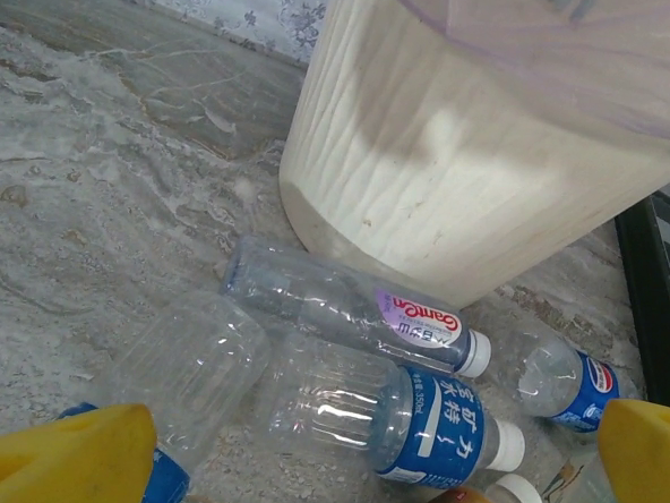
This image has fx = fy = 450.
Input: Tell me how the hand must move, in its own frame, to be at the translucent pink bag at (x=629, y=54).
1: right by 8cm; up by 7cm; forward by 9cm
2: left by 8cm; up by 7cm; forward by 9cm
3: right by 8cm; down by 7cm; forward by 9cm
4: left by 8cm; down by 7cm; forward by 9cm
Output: 1
